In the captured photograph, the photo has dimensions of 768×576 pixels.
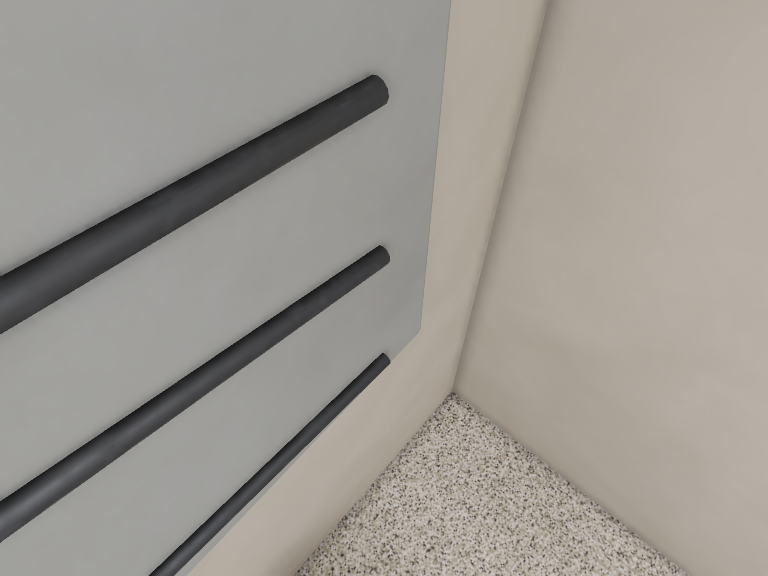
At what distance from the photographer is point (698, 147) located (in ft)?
2.129

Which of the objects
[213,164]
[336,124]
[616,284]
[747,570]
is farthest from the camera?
[747,570]

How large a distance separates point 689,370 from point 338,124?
0.850 metres

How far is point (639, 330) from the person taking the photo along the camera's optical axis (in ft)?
3.065

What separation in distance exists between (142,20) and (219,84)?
0.175 ft

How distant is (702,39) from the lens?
570 mm

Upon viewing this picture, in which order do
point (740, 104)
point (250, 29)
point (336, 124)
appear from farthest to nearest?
point (740, 104) > point (336, 124) > point (250, 29)

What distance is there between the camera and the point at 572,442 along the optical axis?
138.8 cm

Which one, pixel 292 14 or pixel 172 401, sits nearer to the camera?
pixel 292 14

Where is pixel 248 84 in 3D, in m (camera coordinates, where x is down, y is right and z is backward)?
(-0.116, -0.078, -0.291)

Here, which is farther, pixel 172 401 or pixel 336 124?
pixel 172 401

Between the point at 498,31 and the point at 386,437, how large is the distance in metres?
1.047

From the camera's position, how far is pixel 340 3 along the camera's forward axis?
0.310 m

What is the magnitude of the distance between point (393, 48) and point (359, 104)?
0.057 m

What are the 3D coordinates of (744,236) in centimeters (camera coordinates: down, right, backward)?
(-6.9, 48.4, -68.3)

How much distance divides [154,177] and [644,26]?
23.41 inches

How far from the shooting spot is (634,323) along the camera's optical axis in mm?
931

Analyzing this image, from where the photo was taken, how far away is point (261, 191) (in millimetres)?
350

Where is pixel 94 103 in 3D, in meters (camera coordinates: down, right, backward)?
(-0.084, -0.132, -0.231)

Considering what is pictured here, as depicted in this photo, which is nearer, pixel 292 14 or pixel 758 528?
pixel 292 14

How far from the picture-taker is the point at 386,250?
0.534 meters

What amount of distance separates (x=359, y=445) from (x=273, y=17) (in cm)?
105.0

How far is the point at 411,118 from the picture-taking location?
0.447m
